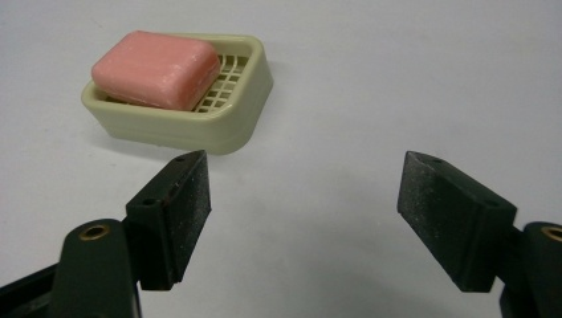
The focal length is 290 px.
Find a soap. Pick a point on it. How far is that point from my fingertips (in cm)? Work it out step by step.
Where the fingertips would meet: at (303, 175), depth: about 11.2 cm
Soap: at (157, 70), depth: about 18.2 cm
Ahead = object depth - fingertip depth = 18.2 - 11.2 = 7.0 cm
Right of the fingertips: about -8.7 cm
Down from the fingertips: about -6.2 cm
Distance = sqrt(ahead^2 + right^2 + down^2) = sqrt(7.0^2 + (-8.7)^2 + (-6.2)^2) = 12.8 cm
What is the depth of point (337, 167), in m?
0.17
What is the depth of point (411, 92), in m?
0.20
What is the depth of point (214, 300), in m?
0.14
